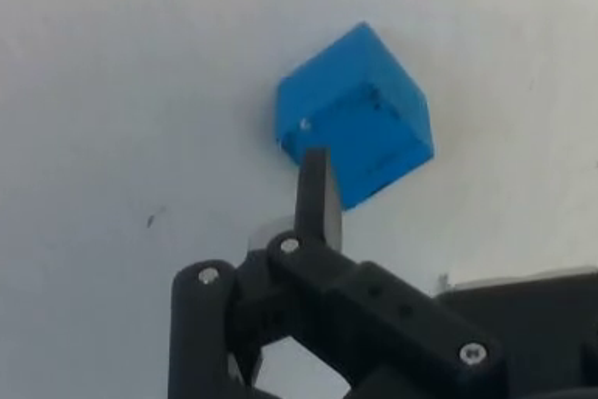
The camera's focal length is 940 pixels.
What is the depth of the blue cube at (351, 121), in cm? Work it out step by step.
Real size ≈ 6.7 cm
Opposite edges: (309, 60), (394, 181)
Size in pixels = √((394 − 309)² + (181 − 60)²) = 148 px
Depth = focal length × real size / size in pixels = 940 × 6.7 / 148 = 42.6 cm
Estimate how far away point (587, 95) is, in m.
0.448
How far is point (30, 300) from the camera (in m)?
0.514
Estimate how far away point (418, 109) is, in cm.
42.0
